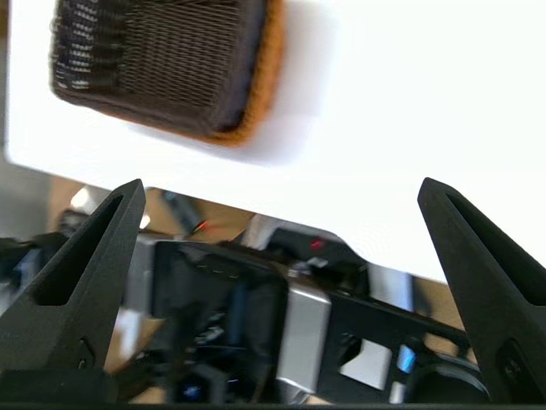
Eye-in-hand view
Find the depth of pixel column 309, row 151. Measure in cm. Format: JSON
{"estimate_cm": 50.9}
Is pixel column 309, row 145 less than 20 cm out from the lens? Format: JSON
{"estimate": false}
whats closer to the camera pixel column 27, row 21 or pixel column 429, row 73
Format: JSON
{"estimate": "pixel column 429, row 73"}
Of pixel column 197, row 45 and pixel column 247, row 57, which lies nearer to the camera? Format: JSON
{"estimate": "pixel column 247, row 57"}
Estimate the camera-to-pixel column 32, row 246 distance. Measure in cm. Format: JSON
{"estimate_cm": 55.7}
